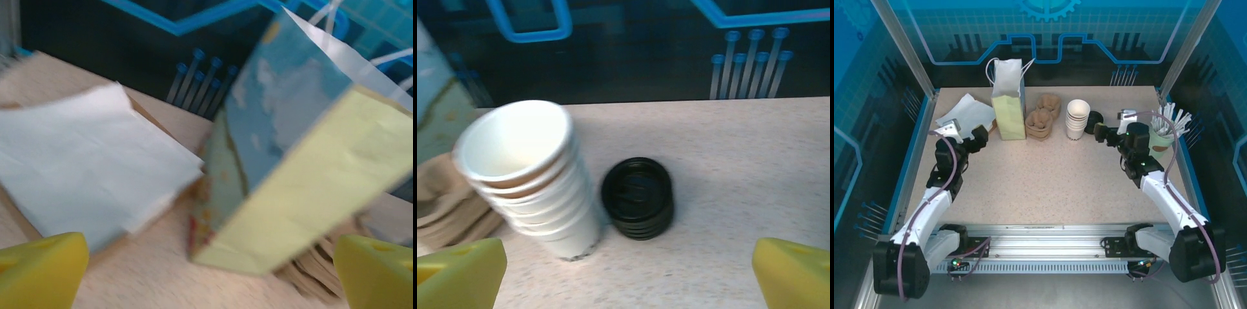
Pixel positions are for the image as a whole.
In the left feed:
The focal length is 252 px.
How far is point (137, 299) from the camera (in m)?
0.26
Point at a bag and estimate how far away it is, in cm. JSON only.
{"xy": [304, 166], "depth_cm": 20.3}
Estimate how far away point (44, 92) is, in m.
0.41
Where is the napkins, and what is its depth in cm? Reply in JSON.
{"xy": [84, 166], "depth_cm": 29.6}
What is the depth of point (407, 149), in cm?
18.8
